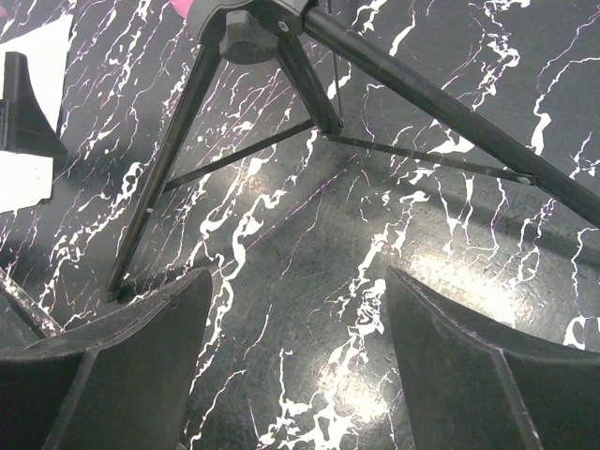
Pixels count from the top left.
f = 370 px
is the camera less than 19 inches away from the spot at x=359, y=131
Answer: Yes.
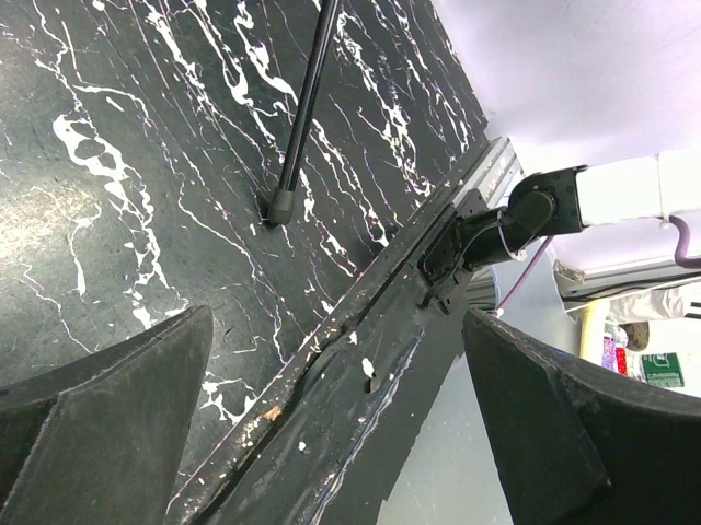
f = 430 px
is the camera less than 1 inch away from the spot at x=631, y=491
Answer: No.
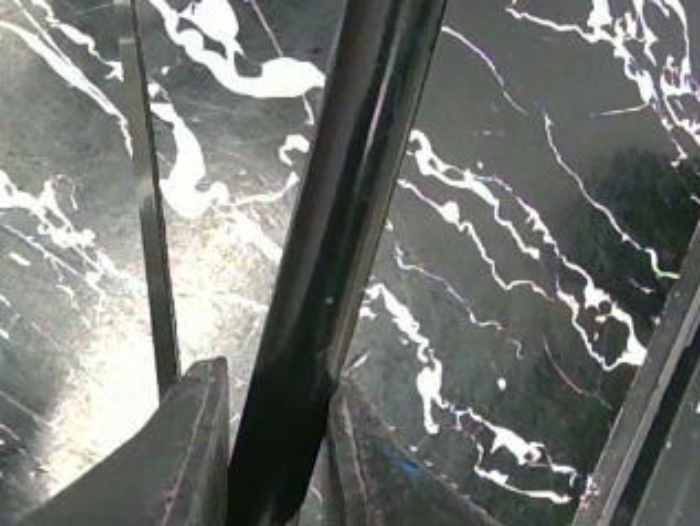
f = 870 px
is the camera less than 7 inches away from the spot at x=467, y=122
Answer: No.
